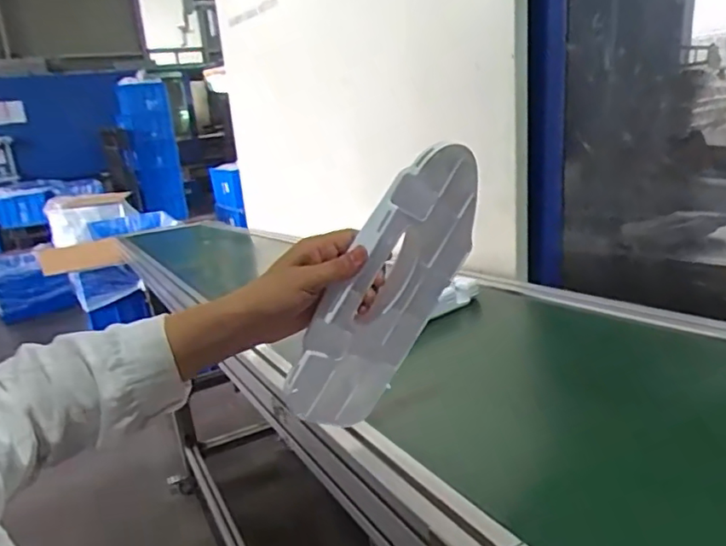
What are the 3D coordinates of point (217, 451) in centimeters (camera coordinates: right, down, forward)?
(-62.5, 76.8, 247.3)

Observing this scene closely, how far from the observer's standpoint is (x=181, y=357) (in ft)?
1.520

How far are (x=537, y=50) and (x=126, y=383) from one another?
891mm

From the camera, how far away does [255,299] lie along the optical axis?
0.462 metres

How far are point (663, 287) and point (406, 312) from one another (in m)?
0.761

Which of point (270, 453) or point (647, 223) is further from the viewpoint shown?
point (270, 453)

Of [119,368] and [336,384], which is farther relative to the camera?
[336,384]

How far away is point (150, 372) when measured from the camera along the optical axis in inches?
17.91

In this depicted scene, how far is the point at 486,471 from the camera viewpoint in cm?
58.9

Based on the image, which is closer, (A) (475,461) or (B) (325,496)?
(A) (475,461)

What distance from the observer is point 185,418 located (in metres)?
2.382

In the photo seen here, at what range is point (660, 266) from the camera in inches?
42.14

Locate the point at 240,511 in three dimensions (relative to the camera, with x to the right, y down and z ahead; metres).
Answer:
(-0.485, 0.945, 2.280)

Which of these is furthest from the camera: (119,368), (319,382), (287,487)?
(287,487)

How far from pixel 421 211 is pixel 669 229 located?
3.281ft

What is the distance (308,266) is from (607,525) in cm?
40.0

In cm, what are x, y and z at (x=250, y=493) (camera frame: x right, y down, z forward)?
(-45.9, 89.6, 233.7)

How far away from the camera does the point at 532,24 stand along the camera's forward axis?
100.2cm

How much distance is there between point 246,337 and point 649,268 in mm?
891

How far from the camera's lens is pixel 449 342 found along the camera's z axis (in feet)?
2.728

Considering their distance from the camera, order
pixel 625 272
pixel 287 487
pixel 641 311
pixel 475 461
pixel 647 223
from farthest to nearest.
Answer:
1. pixel 287 487
2. pixel 647 223
3. pixel 625 272
4. pixel 641 311
5. pixel 475 461

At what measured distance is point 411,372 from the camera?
27.75 inches

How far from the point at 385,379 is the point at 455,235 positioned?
15.5 centimetres
